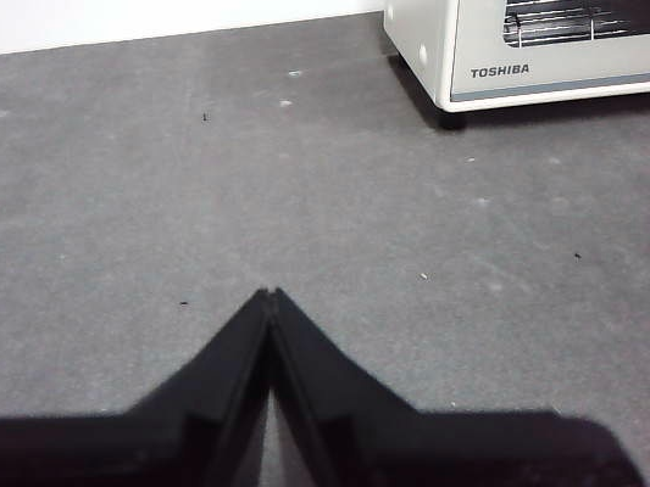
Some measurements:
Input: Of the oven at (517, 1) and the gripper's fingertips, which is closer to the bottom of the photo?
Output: the gripper's fingertips
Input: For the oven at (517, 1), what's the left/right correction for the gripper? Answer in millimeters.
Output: 162 to the right
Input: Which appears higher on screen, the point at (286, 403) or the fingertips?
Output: the fingertips
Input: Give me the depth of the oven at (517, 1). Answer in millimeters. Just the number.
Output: 365
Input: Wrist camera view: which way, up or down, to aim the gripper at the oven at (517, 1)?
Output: up
